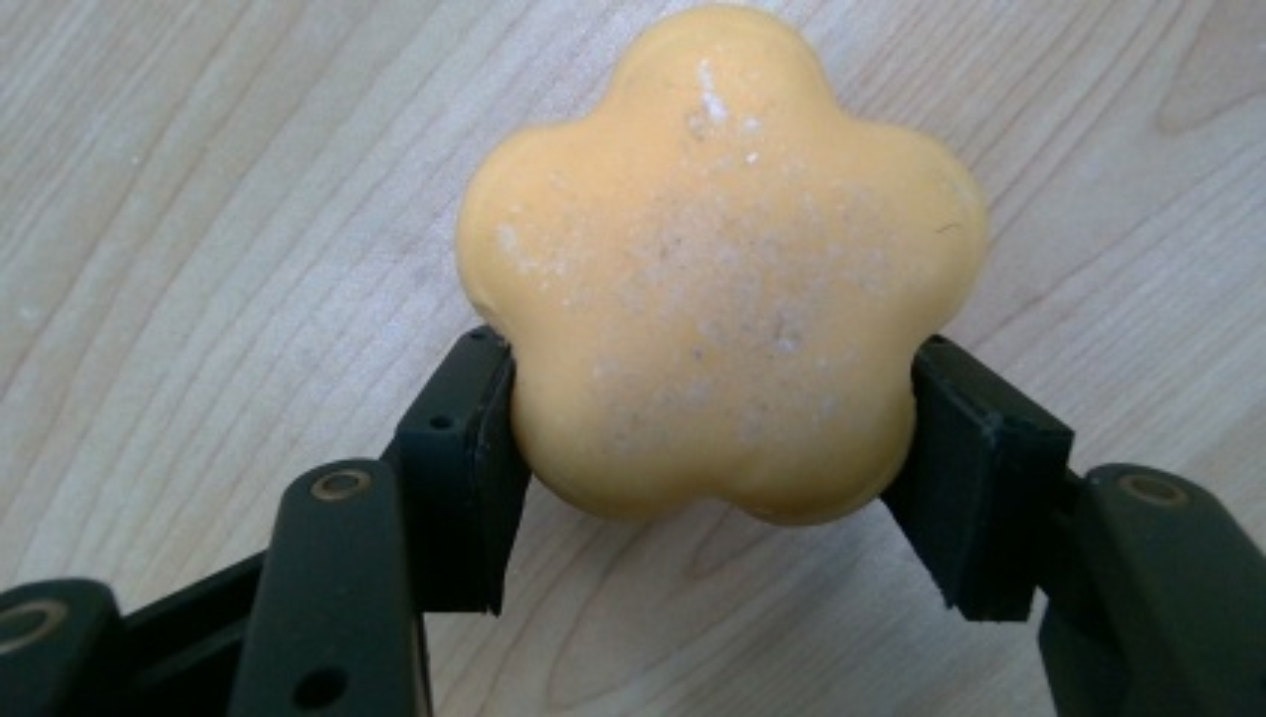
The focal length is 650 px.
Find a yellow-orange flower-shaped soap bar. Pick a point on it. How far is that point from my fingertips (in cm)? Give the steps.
Where the fingertips would meet: at (688, 401), depth ≈ 11.4 cm
Yellow-orange flower-shaped soap bar: at (724, 240), depth ≈ 7.3 cm
Forward = object depth - fingertip depth = 7.3 - 11.4 = -4.1 cm
Right of the fingertips ≈ 0.1 cm
Down from the fingertips ≈ -2.1 cm
Total distance = sqrt(forward^2 + right^2 + down^2) = sqrt((-4.1)^2 + 0.1^2 + (-2.1)^2) = 4.6 cm
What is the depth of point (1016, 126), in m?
0.105
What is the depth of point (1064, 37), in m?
0.103
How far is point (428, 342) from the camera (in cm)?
11.7
